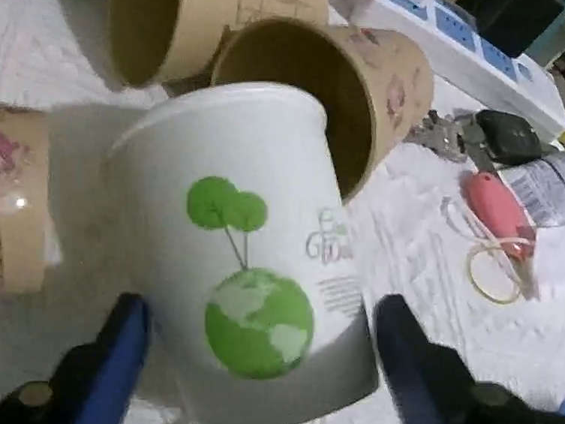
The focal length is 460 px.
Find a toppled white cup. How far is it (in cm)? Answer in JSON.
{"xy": [257, 258], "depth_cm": 9.8}
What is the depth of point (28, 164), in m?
0.103
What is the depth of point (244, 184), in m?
0.102
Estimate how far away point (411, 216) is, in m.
0.219
